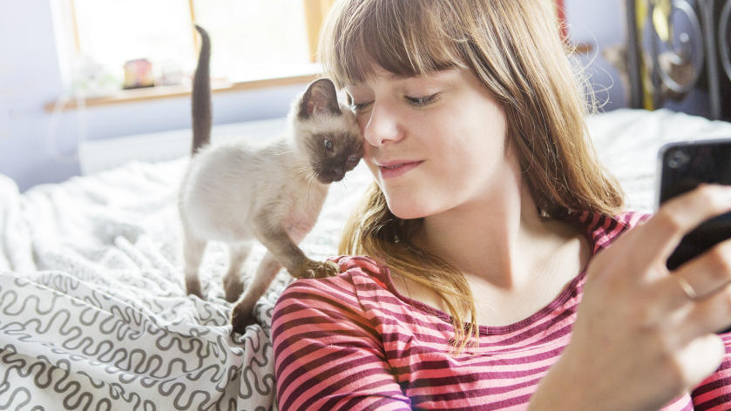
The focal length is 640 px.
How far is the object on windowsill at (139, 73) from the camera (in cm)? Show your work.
Endpoints: (123, 74), (153, 74)
Actual span ≈ 14.1 cm
Apparent span = 153 − 123 = 30 px
Depth = focal length × actual span ÷ apparent span = 640 × 14.1 ÷ 30 = 300.8 cm
